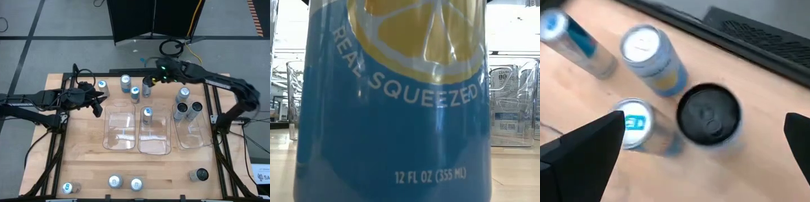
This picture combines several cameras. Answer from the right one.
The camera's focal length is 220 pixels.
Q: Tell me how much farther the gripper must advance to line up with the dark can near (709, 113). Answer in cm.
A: Roughly 6.8 cm ahead of the tips.
